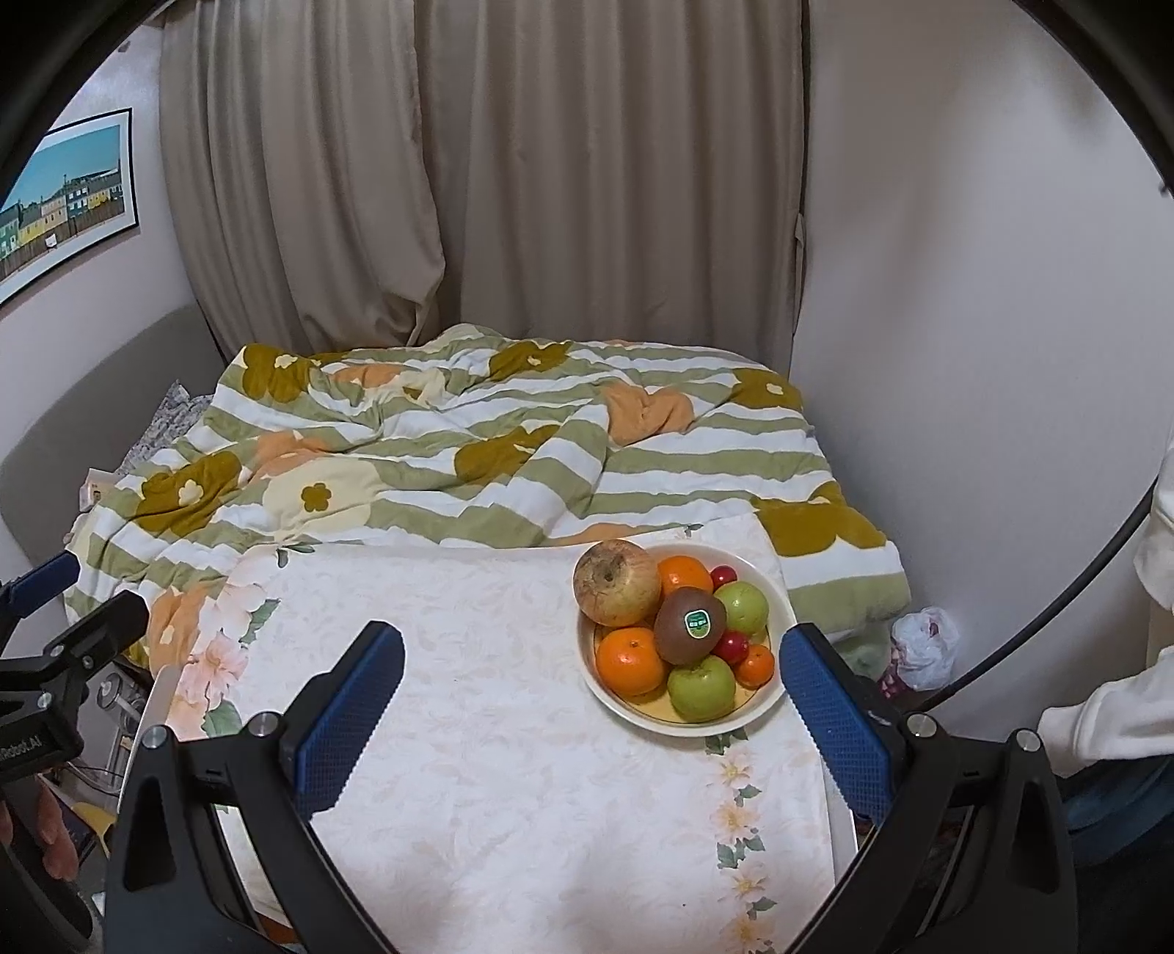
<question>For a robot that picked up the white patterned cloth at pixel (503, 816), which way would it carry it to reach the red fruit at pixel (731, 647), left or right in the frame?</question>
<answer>right</answer>
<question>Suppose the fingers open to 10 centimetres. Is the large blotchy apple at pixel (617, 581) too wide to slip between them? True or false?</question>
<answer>false</answer>
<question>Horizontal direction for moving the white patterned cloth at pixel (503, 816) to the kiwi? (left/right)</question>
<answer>right</answer>
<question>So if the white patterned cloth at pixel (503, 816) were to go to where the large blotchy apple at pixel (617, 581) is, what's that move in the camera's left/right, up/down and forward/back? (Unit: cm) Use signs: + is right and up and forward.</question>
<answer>+8.6, +17.5, +7.0</answer>
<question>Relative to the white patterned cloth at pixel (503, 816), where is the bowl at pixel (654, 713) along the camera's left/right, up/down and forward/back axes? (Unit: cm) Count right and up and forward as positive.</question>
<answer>+11.7, +6.6, +5.9</answer>
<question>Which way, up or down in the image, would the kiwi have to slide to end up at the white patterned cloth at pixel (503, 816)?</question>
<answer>down</answer>
